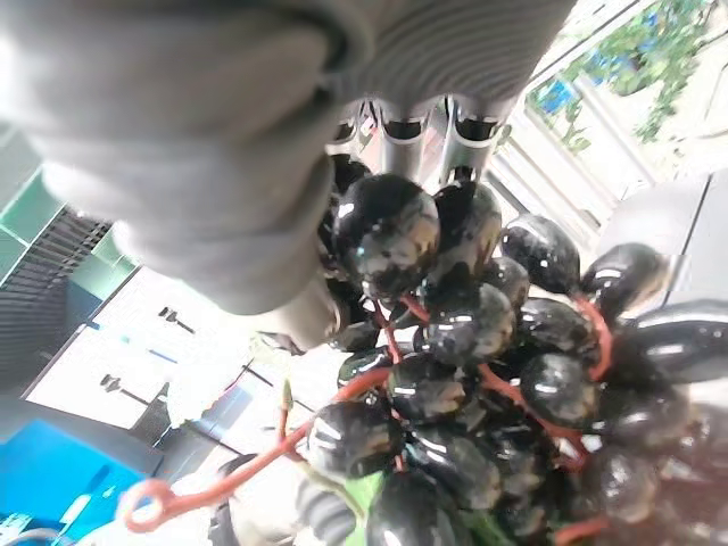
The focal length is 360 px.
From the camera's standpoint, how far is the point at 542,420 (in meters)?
0.099

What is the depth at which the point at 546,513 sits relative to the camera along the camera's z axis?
100 mm

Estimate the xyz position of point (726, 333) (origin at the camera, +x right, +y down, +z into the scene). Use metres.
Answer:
(0.090, 0.010, 0.084)

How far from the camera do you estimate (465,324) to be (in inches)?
3.54

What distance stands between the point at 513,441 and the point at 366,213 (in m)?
0.074

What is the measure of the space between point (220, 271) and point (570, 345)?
0.096 meters

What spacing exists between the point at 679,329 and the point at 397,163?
97 millimetres

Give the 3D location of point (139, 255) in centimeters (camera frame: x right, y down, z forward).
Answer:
(-3.7, -0.6, 6.4)

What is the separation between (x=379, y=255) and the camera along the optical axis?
0.285ft

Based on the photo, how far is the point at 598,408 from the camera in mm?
97

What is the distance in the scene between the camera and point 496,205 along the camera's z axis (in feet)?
0.348

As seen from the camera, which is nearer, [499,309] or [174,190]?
[174,190]

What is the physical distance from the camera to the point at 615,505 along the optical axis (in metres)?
0.090

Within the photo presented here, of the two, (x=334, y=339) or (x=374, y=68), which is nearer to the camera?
(x=374, y=68)

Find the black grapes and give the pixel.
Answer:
[454, 374]

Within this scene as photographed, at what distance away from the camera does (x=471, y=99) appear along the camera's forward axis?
0.089m

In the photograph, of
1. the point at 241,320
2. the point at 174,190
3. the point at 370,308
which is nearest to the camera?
the point at 174,190
